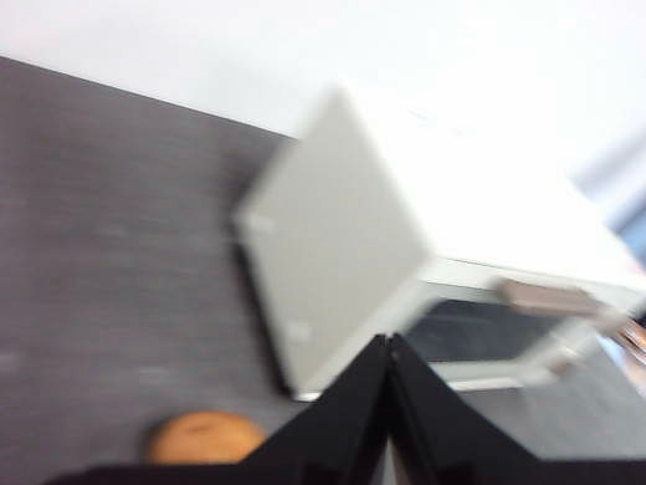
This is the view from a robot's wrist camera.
[INFO] up-down alignment to the potato near (204,438), tool frame: down 16.2 cm
[INFO] distance from fingertips to the oven near (352,238): 28.1 cm
[INFO] left or right the potato near (204,438): left
